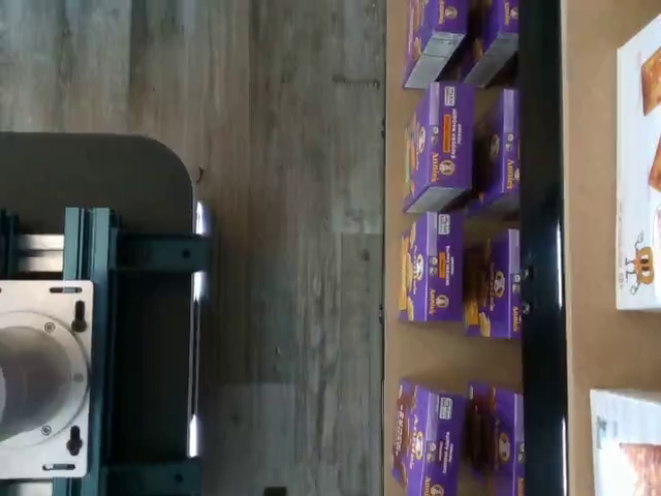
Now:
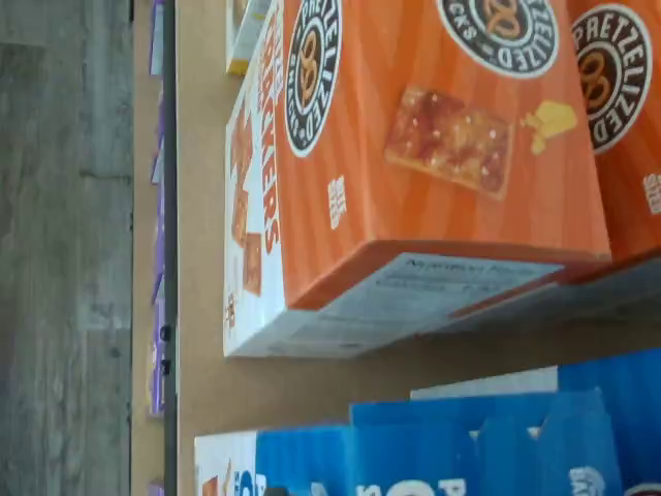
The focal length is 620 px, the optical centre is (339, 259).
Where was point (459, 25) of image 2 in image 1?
out of view
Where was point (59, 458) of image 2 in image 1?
[318, 348]
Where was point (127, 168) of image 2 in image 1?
[377, 72]
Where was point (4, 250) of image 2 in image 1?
[269, 156]
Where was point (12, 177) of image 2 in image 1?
[273, 84]
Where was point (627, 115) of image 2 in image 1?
out of view
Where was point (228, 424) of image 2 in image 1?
[621, 377]
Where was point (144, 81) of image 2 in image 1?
out of view
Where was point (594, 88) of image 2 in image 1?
out of view
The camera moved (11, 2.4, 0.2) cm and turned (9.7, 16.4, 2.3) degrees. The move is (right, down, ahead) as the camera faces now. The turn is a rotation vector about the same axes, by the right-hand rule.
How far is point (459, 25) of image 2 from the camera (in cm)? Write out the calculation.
Match in image 1: out of view, so can't triangulate
Depth by eye ~ 17.0 cm
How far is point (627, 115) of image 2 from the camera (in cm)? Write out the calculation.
Match in image 1: out of view, so can't triangulate
Depth by eye ~ 22.4 cm
